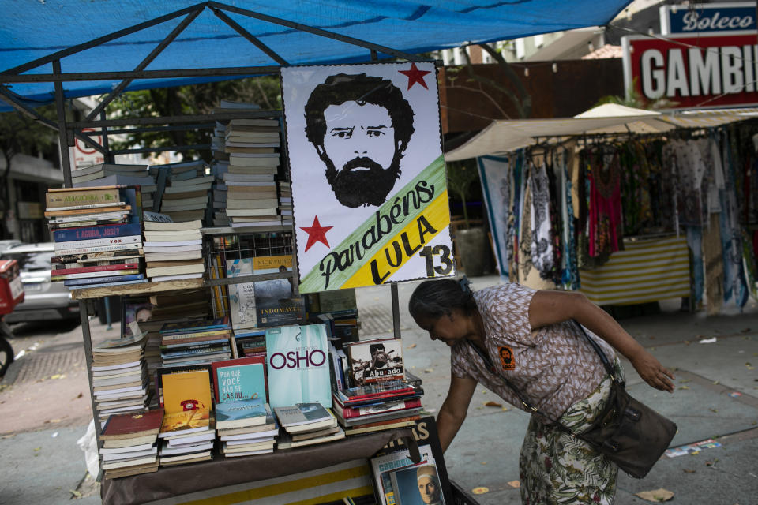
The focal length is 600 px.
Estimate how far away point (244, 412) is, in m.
2.590
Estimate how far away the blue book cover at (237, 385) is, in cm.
279.1
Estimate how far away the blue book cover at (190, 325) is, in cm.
297.5
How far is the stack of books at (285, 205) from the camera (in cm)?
305.1
